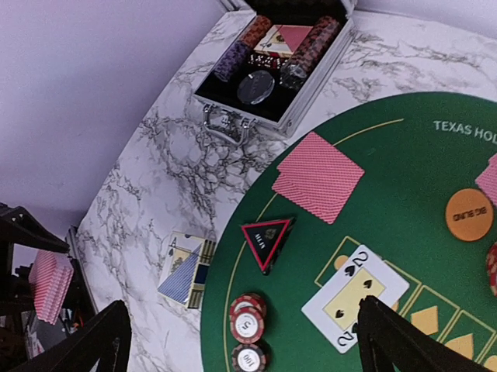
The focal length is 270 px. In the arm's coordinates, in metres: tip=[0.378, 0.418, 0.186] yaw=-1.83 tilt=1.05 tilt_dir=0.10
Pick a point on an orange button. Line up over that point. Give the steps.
Orange button: at (470, 209)
Where the gripper would land: (339, 310)
Gap right in the picture ≈ 0.141 m
Gap up in the picture ≈ 0.064 m
Picture right, in the arm's axes = (cos(yaw), sin(yaw)) = (cos(-1.83), sin(-1.83)) = (-0.256, -0.967)
Picture up, in the arm's axes = (-sin(yaw), cos(yaw)) = (0.967, -0.256)
Move = gap right · picture right + gap up · picture up = 0.141 · (-0.256, -0.967) + 0.064 · (0.967, -0.256) = (0.026, -0.153) m
Target = tip + move = (0.378, 0.418) + (0.026, -0.153) = (0.404, 0.265) m
Distance to move = √(0.026² + (-0.153)²) = 0.155 m
Lined up already (within 0.02 m)? 0.155 ≥ 0.02, so no
